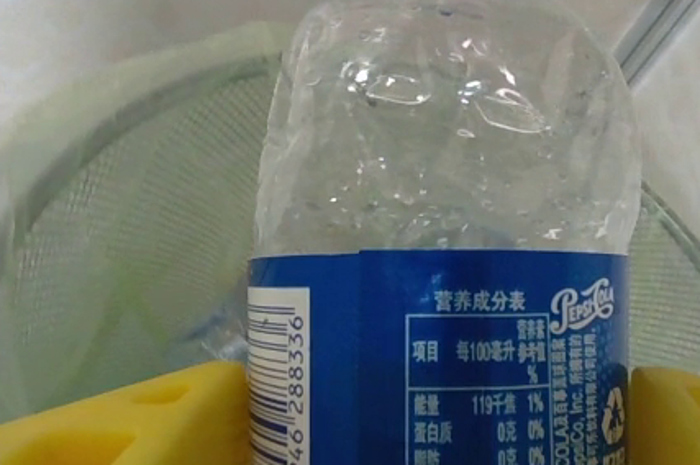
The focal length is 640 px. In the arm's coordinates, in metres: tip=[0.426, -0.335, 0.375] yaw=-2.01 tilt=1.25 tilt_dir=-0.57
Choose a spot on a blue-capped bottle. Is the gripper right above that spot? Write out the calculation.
Blue-capped bottle: pixel (446, 205)
Going straight down, the gripper lands at: (438, 398)
Gap right in the image ≈ -0.011 m
Gap up in the image ≈ 0.011 m
Image right, in the arm's axes = (cos(yaw), sin(yaw)) = (cos(-2.01), sin(-2.01)) = (-0.425, -0.905)
Image up, in the arm's axes = (-sin(yaw), cos(yaw)) = (0.905, -0.425)
Move = gap right × image right + gap up × image up = -0.011 × (-0.425, -0.905) + 0.011 × (0.905, -0.425) = (0.015, 0.005) m
New position = tip + move = (0.426, -0.335) + (0.015, 0.005) = (0.441, -0.330) m
Length of the move = √(0.015² + 0.005²) = 0.016 m
Lined up (within 0.02 m)? 0.016 < 0.02, so yes
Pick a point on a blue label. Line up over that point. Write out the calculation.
Blue label: pixel (440, 390)
Going straight down, the gripper lands at: (438, 398)
Gap right in the image ≈ -0.009 m
Gap up in the image ≈ -0.010 m
Image right, in the arm's axes = (cos(yaw), sin(yaw)) = (cos(-2.01), sin(-2.01)) = (-0.425, -0.905)
Image up, in the arm's axes = (-sin(yaw), cos(yaw)) = (0.905, -0.425)
Move = gap right × image right + gap up × image up = -0.009 × (-0.425, -0.905) + (-0.010) × (0.905, -0.425) = (-0.005, 0.012) m
New position = tip + move = (0.426, -0.335) + (-0.005, 0.012) = (0.421, -0.323) m
Length of the move = √((-0.005)² + 0.012²) = 0.013 m
Lined up before moving (within 0.02 m)? 0.013 < 0.02, so yes
